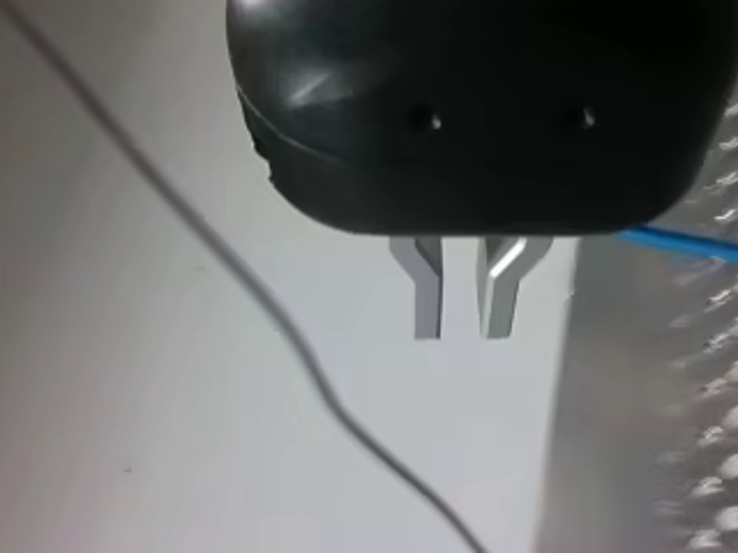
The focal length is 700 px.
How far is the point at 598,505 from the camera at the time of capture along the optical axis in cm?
27.4

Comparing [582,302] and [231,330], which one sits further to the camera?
[231,330]

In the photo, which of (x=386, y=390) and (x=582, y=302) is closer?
(x=582, y=302)

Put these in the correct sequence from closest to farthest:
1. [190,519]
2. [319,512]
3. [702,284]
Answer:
[702,284], [319,512], [190,519]

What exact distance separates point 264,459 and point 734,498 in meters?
0.216

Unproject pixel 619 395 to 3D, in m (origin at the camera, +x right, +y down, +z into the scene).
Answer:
(0.106, 0.050, 0.291)

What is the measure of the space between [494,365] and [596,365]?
46 mm

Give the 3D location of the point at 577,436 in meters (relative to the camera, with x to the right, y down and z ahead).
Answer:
(0.088, 0.068, 0.290)

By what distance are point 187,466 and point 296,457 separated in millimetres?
67

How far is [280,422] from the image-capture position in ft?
1.189

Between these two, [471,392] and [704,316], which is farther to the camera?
[471,392]

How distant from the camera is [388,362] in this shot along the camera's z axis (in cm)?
34.9

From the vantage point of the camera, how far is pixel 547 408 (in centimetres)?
30.2

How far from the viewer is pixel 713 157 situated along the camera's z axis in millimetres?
322

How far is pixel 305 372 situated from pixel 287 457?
45mm

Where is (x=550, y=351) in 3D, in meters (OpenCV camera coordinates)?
(0.082, 0.034, 0.314)

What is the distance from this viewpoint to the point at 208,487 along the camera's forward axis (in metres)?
0.364

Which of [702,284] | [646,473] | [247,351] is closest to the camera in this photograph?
[646,473]

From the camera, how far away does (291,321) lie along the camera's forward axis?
39.0 cm

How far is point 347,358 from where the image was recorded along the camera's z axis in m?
0.362

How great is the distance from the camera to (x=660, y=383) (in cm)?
28.5

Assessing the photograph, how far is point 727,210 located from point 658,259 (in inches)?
1.45

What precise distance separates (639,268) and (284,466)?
195 mm
